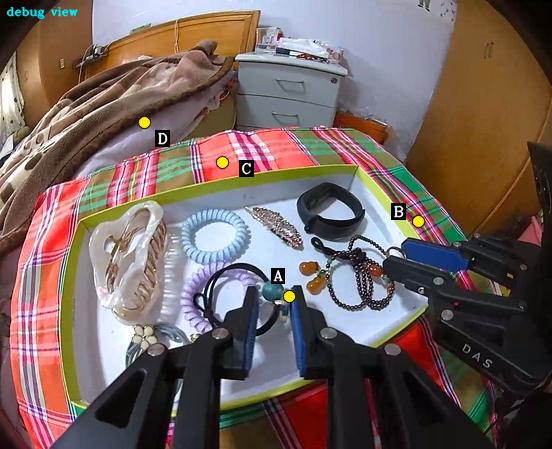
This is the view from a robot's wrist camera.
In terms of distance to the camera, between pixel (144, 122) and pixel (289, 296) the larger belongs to pixel (144, 122).
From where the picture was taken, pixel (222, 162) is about 8.6 inches away.
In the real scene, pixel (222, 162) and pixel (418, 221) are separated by 9.2 inches, point to point.
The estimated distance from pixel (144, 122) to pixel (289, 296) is 19.1 inches.
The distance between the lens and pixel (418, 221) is 8.0 inches.
